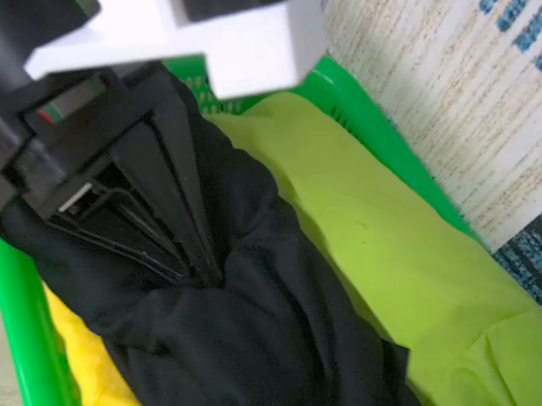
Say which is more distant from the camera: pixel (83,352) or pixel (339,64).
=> pixel (339,64)
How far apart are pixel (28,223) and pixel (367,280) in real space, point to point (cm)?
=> approx. 16.2 cm
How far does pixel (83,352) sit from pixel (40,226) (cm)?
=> approx. 5.6 cm
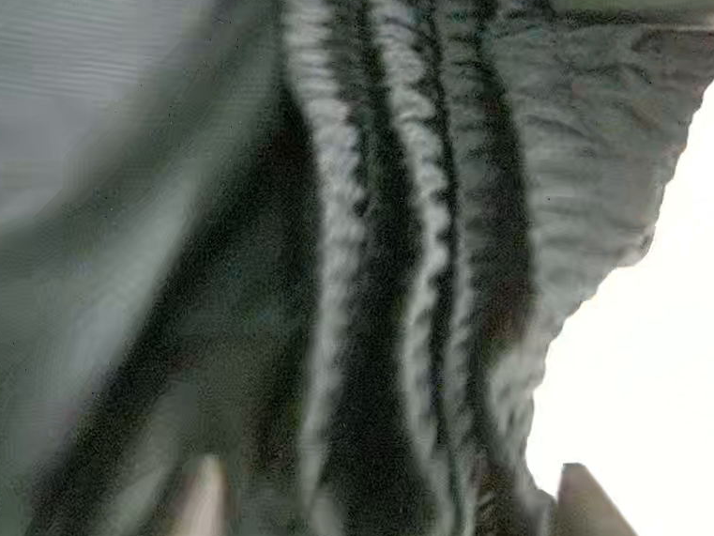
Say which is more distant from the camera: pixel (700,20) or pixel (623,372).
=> pixel (623,372)
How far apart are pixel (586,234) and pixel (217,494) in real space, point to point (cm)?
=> approx. 7.3 cm
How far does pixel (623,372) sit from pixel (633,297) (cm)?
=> approx. 2.4 cm
